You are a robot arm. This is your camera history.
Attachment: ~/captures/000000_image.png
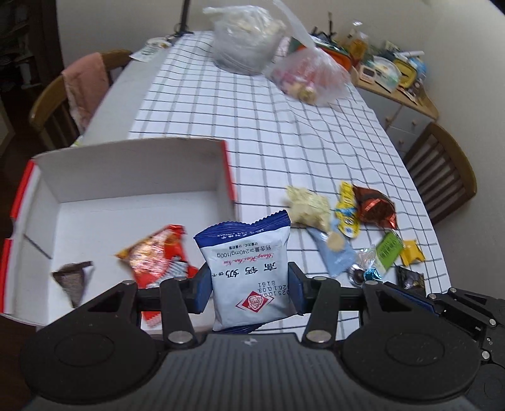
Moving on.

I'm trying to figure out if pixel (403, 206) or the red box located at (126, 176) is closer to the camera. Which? The red box located at (126, 176).
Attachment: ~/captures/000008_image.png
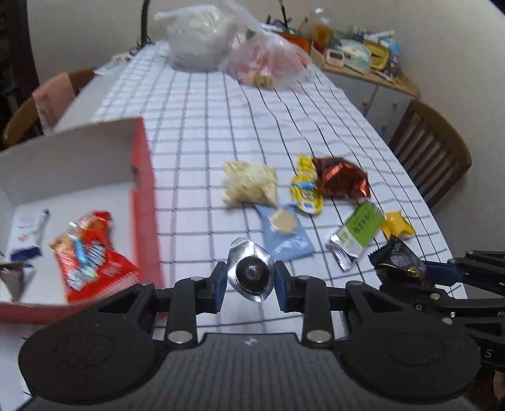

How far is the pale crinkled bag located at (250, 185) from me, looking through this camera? 0.294 metres.
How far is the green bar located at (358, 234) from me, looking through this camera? 0.294 metres.
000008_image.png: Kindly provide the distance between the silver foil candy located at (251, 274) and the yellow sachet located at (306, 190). 0.221 metres.
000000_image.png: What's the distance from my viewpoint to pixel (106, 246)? 0.285 metres.
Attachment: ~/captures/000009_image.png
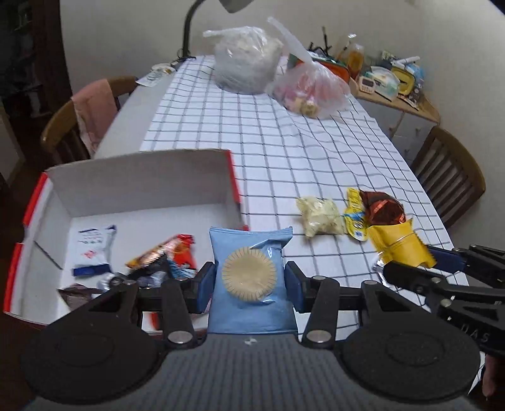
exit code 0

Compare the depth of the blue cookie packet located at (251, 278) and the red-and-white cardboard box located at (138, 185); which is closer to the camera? The blue cookie packet.
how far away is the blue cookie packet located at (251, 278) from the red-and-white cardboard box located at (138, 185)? 0.250 metres.
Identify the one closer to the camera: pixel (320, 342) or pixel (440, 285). Pixel (320, 342).
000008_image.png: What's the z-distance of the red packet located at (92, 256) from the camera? 0.211 metres.
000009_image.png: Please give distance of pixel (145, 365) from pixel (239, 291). 0.086 metres.
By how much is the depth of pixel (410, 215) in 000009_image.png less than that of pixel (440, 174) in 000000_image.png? 0.453 metres.
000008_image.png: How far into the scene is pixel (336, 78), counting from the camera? 0.747 metres.
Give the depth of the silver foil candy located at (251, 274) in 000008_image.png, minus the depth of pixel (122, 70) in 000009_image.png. -0.673 metres.
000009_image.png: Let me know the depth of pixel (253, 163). 0.454 metres.
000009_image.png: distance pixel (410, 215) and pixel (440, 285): 0.395 metres.
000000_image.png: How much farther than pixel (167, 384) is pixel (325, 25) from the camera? 0.731 metres.
